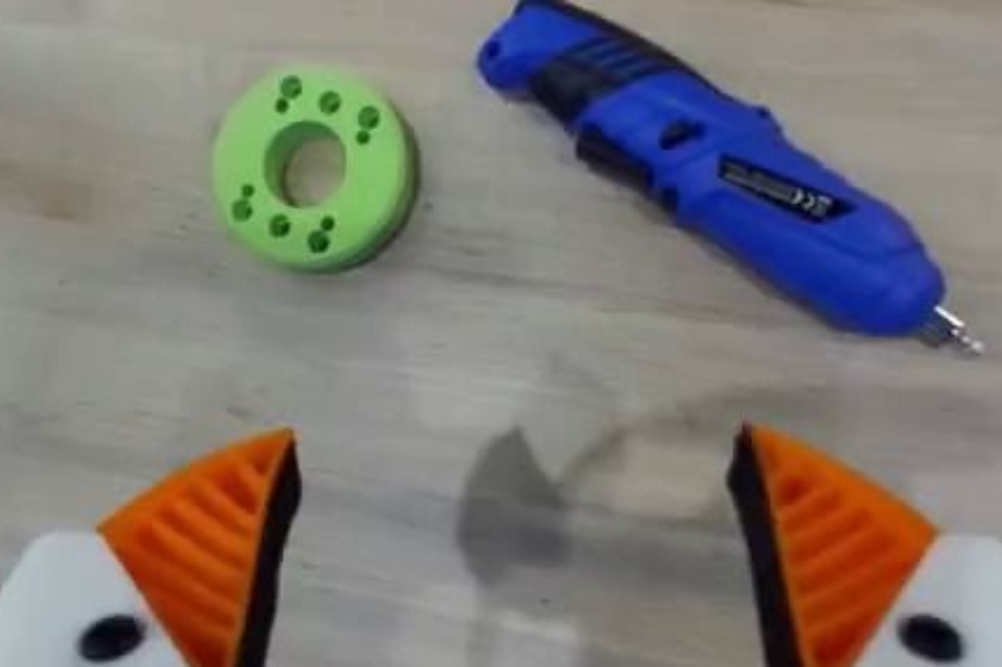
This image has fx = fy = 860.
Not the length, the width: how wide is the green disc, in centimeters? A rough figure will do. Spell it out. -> nine centimetres
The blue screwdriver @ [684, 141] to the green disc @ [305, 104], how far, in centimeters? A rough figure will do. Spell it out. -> sixteen centimetres
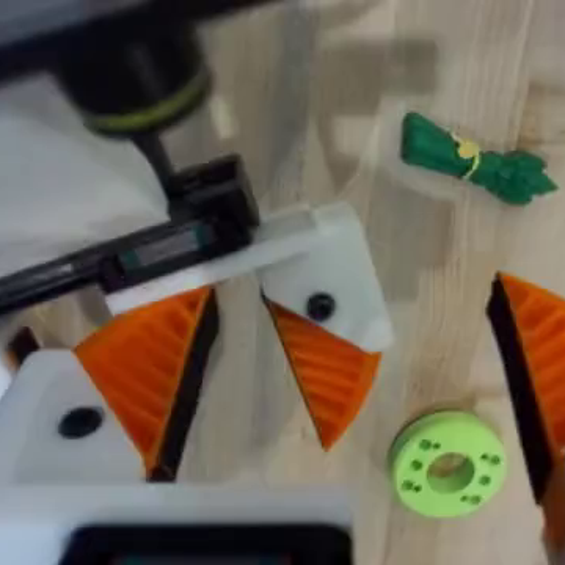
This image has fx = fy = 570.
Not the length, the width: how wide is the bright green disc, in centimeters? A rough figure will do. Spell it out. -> nine centimetres
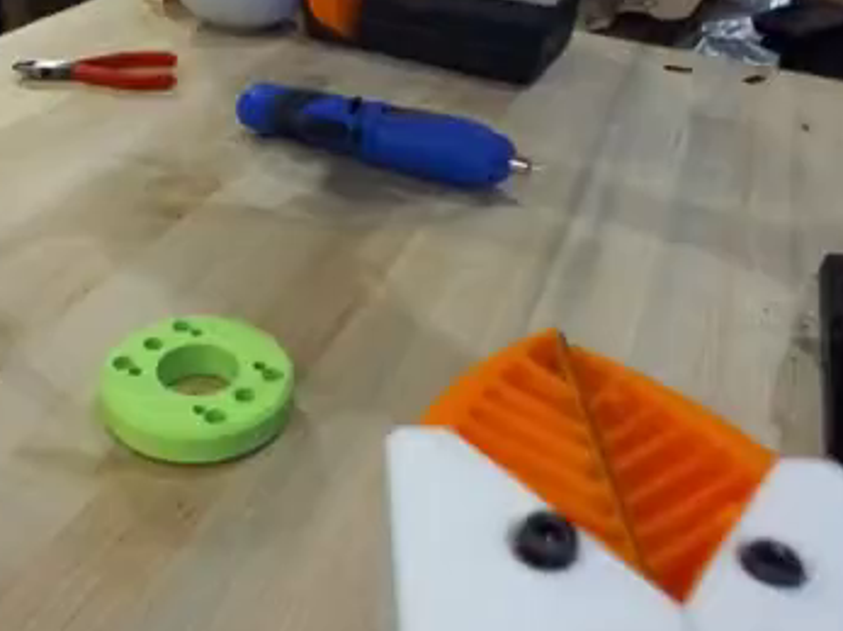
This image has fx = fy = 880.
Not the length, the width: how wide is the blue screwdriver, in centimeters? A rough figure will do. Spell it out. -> four centimetres
